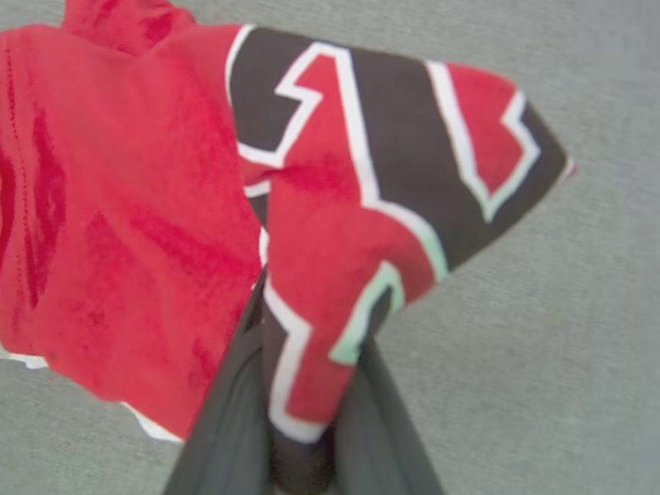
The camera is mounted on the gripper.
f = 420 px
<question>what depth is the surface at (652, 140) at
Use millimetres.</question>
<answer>225 mm</answer>
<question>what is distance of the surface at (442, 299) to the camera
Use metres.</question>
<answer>0.205 m</answer>
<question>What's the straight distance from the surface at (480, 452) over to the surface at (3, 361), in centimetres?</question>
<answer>23.6 cm</answer>
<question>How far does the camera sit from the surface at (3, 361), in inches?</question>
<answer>7.3 in</answer>
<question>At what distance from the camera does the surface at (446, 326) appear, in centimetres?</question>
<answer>20.5 cm</answer>
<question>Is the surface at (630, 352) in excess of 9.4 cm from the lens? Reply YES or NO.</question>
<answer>YES</answer>
